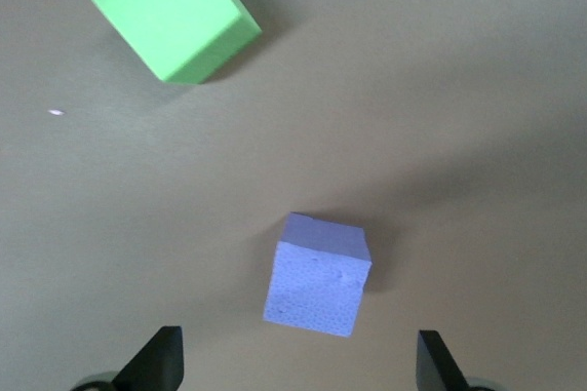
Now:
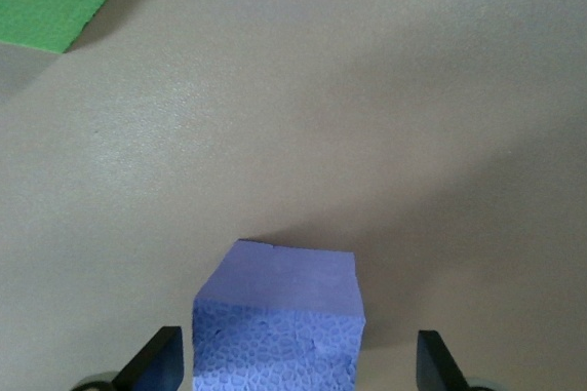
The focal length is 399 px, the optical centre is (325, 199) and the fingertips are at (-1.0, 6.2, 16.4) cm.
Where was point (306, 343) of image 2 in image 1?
[337, 272]
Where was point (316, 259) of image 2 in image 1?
[341, 229]
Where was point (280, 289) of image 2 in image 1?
[323, 242]
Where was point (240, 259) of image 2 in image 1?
[296, 224]
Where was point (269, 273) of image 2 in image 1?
[315, 233]
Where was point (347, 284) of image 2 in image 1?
[360, 244]
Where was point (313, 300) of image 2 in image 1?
[342, 249]
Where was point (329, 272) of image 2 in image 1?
[350, 236]
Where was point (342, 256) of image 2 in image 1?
[356, 229]
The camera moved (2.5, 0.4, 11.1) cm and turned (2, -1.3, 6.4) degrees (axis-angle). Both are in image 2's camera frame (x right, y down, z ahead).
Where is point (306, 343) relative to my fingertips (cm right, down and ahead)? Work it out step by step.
In image 1: (337, 272)
Lens distortion: small
Corrected for the turn = (337, 272) rotated by (-2, 1.3, -6.4) degrees = (355, 284)
Shift in y = 284 - 343 = -59 px
Pixels from centre = 284 - 199 = 85 px
Depth = (focal length × move down - pixels from centre × move ahead) / shift = (399 × 0.4 - 85 × 11.1) / (-59) = (159.6 - 943.5) / (-59) = -783.9 / (-59) = 13.3 cm
Right of the camera = (x - centre x) × depth / focal length = (306 - 325) × 13.3 / 399 = -0.6 cm
Down from the camera = (y - centre y) × depth / focal length = (343 - 199) × 13.3 / 399 = 4.8 cm
From the fingertips = (right, down, depth) - fingertips = (-0.6, 4.8, 13.3) - (-1.0, 6.2, 16.4) = (0.4, -1.4, -3.1) cm
If I closed now, would that point be between the fingertips? maybe
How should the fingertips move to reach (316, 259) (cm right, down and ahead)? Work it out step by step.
In image 1: (341, 229)
Lens distortion: small
Corrected for the turn = (341, 229) rotated by (-2, 1.3, -6.4) degrees = (354, 241)
Shift in x = 354 - 316 = 38 px
Pixels from centre = 354 - 325 = 29 px
Depth = (focal length × move right - pixels from centre × move ahead) / shift = (399 × 2.5 - 29 × 11.1) / 38 = (997.5 - 321.9) / 38 = 675.6 / 38 = 17.8 cm
Right of the camera = (x - centre x) × depth / focal length = (316 - 325) × 17.8 / 399 = -0.4 cm
Down from the camera = (y - centre y) × depth / focal length = (259 - 199) × 17.8 / 399 = 2.7 cm
From the fingertips = (right, down, depth) - fingertips = (-0.4, 2.7, 17.8) - (-1.0, 6.2, 16.4) = (0.6, -3.5, 1.4) cm
If I closed now, would that point be between the fingertips? no
